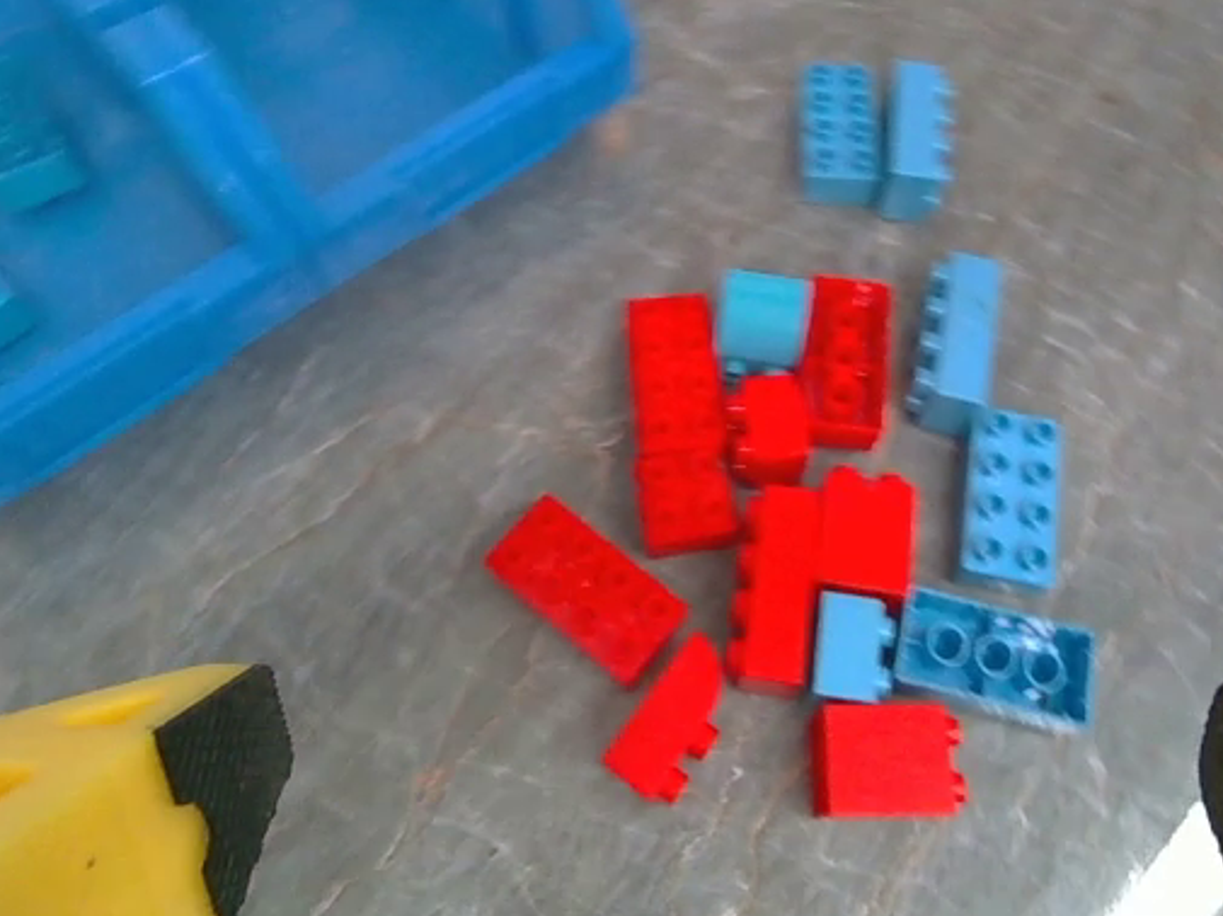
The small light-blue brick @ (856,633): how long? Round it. Maybe 3 centimetres.
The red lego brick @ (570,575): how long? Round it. Maybe 6 centimetres.
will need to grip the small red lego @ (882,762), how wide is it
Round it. Somewhere near 4 centimetres.
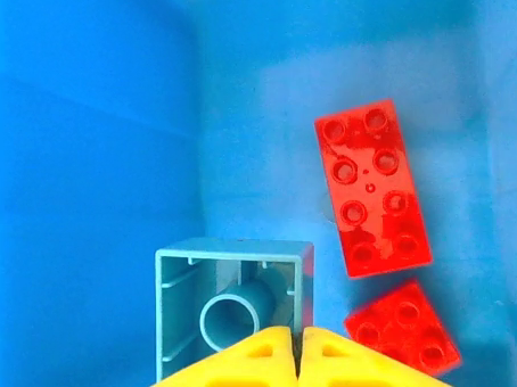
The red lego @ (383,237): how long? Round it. Maybe 6 centimetres.
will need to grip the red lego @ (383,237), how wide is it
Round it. Somewhere near 3 centimetres.
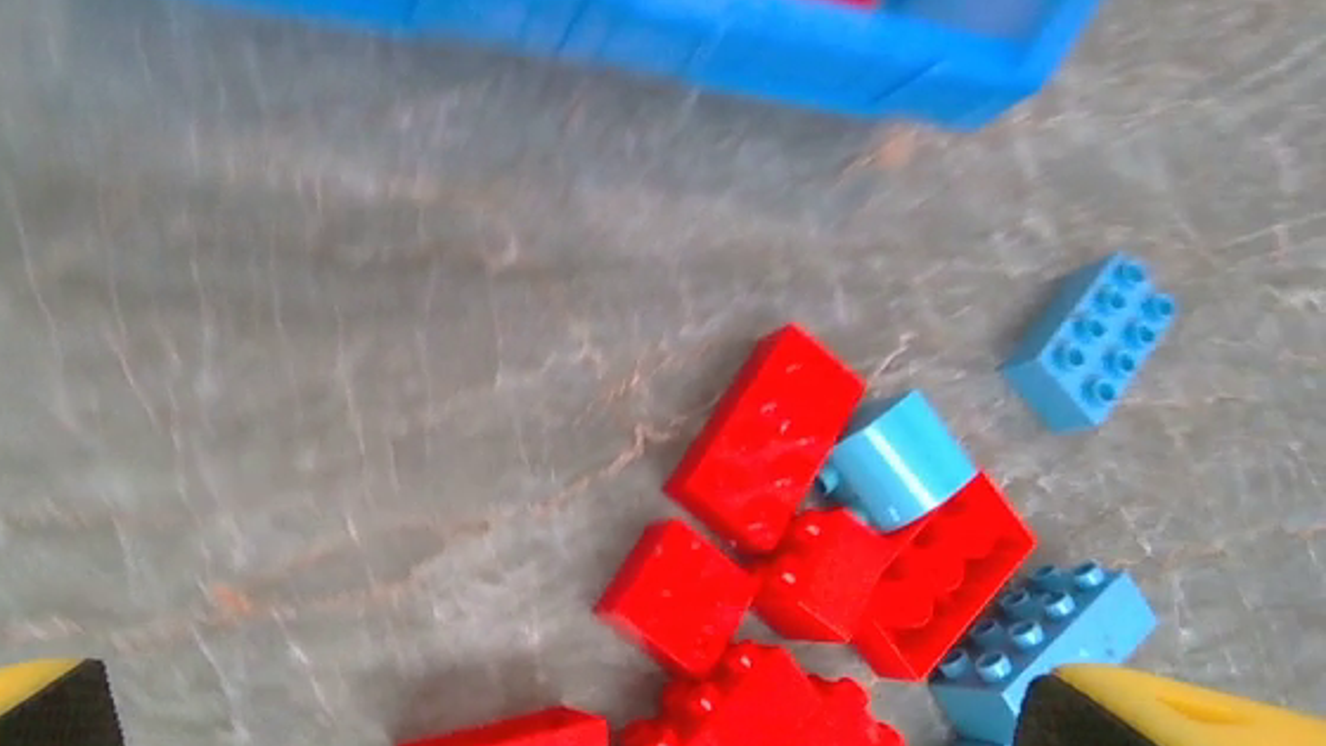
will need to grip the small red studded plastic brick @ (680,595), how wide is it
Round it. Somewhere near 3 centimetres.
